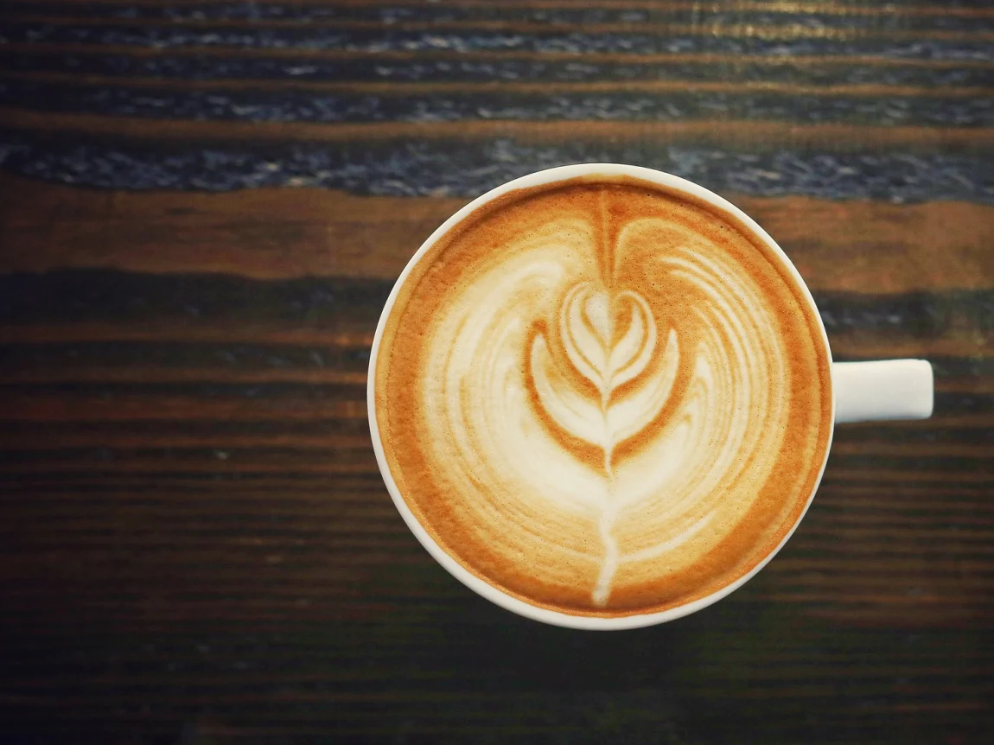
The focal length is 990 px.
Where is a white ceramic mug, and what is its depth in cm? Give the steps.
Pixel: (849, 397)
Opposite edges: (374, 441), (927, 362)
Size in the image = sqrt((927 - 374)**2 + (441 - 362)**2) = 559 px
True size ~ 12.3 cm
Distance = focal length * true size / size in the image = 990 * 12.3 / 559 = 21.8 cm
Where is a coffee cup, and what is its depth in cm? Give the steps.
Pixel: (609, 397)
Opposite edges: (368, 390), (932, 405)
Size in the image = sqrt((932 - 368)**2 + (405 - 390)**2) = 564 px
True size ~ 12.0 cm
Distance = focal length * true size / size in the image = 990 * 12.0 / 564 = 21.1 cm
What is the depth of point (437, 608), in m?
0.257
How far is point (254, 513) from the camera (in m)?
0.255
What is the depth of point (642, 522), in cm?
21.1
